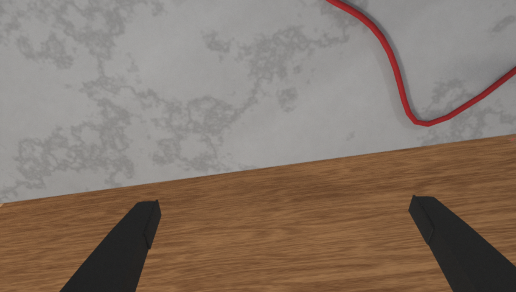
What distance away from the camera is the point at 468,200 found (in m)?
0.640

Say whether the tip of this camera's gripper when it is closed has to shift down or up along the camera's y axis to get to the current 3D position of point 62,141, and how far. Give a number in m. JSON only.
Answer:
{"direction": "up", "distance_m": 0.027}

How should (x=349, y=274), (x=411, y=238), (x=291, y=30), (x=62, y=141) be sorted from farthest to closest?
(x=411, y=238), (x=349, y=274), (x=62, y=141), (x=291, y=30)

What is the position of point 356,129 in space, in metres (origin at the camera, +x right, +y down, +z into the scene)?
(0.080, -0.014, 0.270)

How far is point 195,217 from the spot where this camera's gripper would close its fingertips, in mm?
636

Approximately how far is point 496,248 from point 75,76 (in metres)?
0.641

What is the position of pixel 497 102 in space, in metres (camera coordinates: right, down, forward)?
(0.184, -0.033, 0.256)

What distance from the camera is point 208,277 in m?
0.596

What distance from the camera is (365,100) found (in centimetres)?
25.7

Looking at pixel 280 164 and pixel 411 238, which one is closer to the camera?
pixel 280 164

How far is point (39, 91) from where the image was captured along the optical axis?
0.840ft

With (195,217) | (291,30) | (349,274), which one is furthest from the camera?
(195,217)

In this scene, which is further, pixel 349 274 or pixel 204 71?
pixel 349 274

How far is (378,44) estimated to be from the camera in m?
0.234

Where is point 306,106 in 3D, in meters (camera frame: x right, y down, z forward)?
(0.038, -0.031, 0.260)

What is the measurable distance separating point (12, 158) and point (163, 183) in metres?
0.585

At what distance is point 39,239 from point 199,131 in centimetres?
70.3

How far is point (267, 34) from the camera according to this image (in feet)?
0.759

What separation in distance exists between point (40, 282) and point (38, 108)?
55.3 cm

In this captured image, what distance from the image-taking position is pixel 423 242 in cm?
57.9

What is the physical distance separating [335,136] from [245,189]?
53.2cm

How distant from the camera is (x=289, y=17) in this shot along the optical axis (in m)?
0.225

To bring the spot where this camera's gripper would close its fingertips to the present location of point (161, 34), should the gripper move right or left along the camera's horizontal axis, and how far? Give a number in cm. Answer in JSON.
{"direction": "left", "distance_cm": 7.7}

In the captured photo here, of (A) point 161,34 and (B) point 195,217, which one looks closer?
(A) point 161,34

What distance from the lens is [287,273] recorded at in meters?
0.574

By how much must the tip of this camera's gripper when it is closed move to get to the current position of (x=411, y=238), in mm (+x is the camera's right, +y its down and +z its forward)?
(261, 140, 459)

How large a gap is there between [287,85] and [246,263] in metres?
0.442
